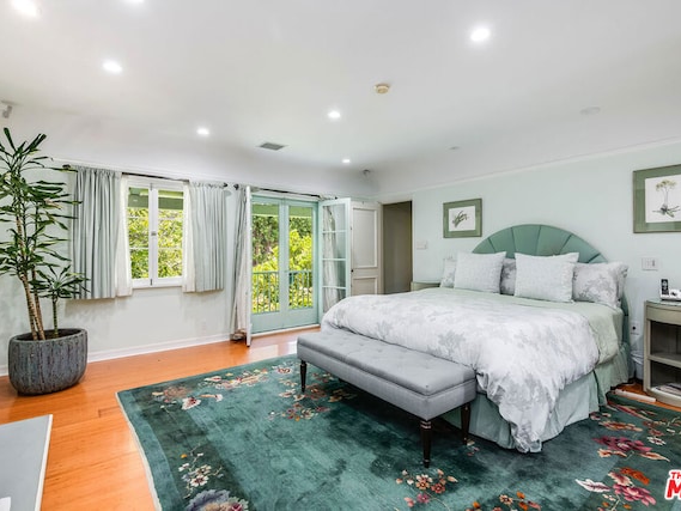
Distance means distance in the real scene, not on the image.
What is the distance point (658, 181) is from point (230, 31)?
12.3 feet

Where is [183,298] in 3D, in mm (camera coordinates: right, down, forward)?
(-1973, 542, 4587)

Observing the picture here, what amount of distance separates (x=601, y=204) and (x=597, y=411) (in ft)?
6.75

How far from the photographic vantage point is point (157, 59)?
255 cm

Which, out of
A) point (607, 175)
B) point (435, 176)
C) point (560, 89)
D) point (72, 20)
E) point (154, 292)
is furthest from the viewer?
point (435, 176)

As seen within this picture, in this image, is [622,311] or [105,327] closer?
[622,311]

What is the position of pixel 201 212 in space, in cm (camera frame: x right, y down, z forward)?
(-175, -54, 459)

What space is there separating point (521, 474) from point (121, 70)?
12.1 ft

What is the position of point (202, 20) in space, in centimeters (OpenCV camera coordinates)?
(-80, -137, 213)

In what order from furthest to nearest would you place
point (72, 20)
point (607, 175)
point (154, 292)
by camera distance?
point (154, 292), point (607, 175), point (72, 20)

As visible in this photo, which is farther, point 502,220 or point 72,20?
point 502,220

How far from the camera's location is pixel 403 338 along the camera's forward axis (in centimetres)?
270

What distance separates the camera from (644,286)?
3370 millimetres

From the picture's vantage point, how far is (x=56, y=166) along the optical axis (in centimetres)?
374

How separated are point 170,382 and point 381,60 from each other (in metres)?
3.23

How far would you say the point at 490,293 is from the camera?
3.86 m

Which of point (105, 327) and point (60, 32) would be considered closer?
point (60, 32)

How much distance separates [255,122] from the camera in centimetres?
382

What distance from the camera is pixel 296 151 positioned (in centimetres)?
490

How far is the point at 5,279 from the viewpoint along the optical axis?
352 centimetres

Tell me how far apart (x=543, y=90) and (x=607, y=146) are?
3.68 feet

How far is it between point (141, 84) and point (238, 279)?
259 centimetres

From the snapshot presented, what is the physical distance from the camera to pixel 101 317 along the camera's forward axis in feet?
13.2
